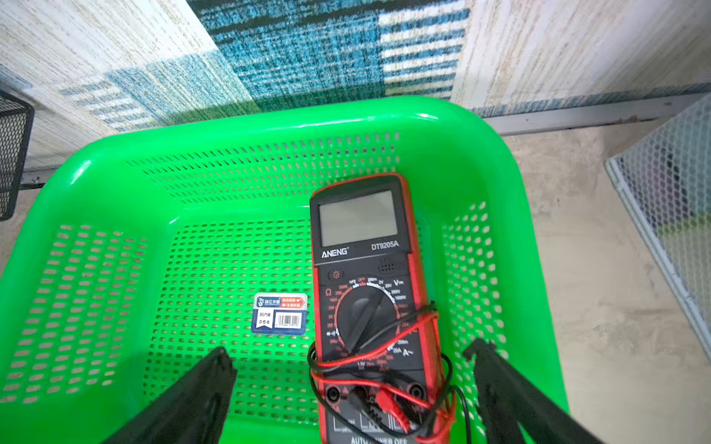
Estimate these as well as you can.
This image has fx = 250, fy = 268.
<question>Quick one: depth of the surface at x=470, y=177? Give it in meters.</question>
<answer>Roughly 0.168 m</answer>
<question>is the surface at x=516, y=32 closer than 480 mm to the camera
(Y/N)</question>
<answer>Y</answer>
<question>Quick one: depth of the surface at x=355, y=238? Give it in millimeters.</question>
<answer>Roughly 205 mm</answer>
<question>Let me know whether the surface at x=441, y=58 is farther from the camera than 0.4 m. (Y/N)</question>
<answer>N</answer>
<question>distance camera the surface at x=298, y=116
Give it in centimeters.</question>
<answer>Roughly 18.8 cm</answer>
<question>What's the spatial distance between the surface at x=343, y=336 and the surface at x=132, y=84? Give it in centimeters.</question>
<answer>Roughly 31.2 cm</answer>
